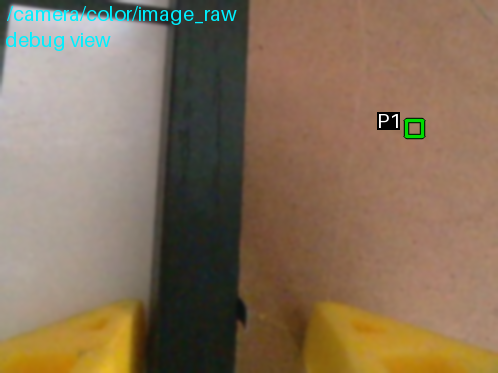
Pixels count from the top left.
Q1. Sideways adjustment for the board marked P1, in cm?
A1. 4.7 centimetres to the right

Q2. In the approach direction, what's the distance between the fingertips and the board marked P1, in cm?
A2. 4.0 centimetres

